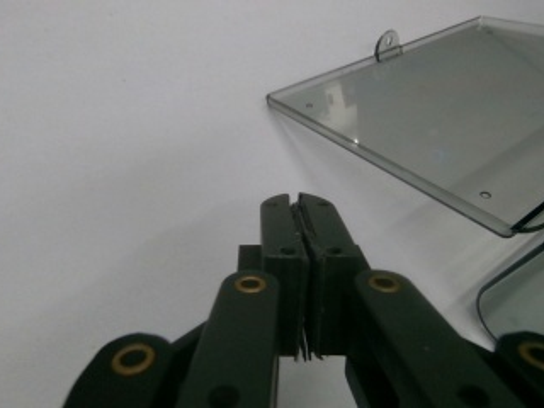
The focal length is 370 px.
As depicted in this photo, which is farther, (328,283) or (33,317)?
(33,317)

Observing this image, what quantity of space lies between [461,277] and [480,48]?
6.85 inches

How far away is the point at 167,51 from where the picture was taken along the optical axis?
20.4 cm

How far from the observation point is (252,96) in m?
0.19

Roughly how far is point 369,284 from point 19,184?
14.3 centimetres

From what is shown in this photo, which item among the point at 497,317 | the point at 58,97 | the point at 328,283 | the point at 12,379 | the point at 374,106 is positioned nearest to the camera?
the point at 328,283

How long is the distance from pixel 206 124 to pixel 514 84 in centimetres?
18.4

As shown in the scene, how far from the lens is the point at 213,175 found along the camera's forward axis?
6.20 inches

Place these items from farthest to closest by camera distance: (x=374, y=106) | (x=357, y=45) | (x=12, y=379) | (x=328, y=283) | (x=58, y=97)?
(x=357, y=45) > (x=374, y=106) > (x=58, y=97) > (x=12, y=379) > (x=328, y=283)

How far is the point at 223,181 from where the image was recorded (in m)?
0.16

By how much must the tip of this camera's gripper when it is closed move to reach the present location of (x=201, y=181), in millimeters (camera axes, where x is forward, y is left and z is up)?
(42, 34, 17)

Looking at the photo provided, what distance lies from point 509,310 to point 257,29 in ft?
0.64

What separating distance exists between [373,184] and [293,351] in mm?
104

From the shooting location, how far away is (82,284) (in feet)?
0.41

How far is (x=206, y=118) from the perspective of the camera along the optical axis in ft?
0.58

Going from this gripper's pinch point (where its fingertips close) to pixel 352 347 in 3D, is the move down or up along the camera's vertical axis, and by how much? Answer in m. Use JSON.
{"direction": "down", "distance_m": 0.021}

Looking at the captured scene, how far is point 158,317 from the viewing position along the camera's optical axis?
0.396 ft

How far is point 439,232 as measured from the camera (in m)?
0.15

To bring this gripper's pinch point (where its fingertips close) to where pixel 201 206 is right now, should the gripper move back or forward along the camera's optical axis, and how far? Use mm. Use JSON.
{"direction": "forward", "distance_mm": 34}

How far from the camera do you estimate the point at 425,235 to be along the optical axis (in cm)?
15.2

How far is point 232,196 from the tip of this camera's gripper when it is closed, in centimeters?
4.5

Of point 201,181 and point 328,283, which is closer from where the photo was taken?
point 328,283

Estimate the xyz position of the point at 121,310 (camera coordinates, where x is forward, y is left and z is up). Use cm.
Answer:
(12.0, 5.0, -3.5)

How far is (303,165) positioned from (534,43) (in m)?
0.20

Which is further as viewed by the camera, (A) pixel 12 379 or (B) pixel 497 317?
(B) pixel 497 317

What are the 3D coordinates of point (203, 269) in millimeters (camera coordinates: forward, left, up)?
(132, 25, -24)

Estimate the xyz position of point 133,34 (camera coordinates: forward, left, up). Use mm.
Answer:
(210, 81, 98)
